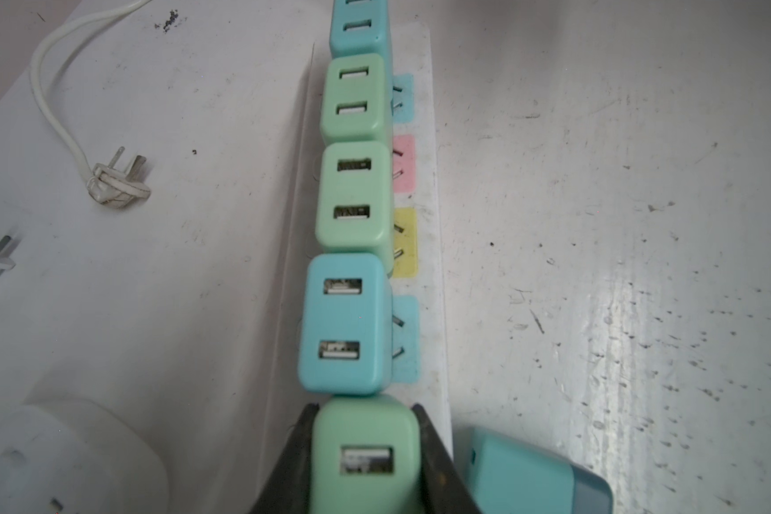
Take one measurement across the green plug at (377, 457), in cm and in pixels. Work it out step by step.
Real size ~ 2.5 cm
Edge pixels: (311, 457), (420, 457)
Apparent size = 420 - 311 = 109 px
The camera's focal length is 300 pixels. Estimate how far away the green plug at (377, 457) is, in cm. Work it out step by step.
Distance = focal length * real size / apparent size = 300 * 2.5 / 109 = 6.9 cm
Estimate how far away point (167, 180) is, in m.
0.223
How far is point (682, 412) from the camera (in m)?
0.130
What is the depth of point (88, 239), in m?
0.217
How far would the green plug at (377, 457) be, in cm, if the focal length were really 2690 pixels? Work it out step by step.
Distance = focal length * real size / apparent size = 2690 * 2.5 / 109 = 61.7 cm
